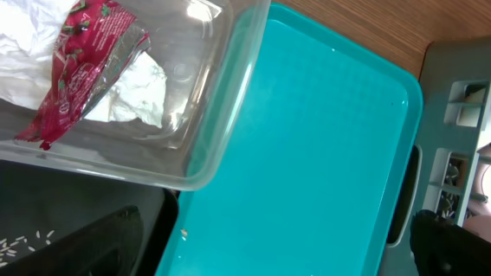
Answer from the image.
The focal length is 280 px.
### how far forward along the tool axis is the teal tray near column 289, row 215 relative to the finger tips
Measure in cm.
19.8

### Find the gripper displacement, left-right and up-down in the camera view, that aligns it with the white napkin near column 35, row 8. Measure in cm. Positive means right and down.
-18.8, -5.6

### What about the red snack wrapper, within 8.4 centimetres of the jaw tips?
No.

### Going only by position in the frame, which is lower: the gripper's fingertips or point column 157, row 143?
The gripper's fingertips.

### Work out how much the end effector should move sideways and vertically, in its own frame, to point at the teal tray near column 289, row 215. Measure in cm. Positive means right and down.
1.4, 19.3

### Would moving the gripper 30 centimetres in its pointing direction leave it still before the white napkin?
No.

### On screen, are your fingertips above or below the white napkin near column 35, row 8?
Below.

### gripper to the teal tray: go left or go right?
right

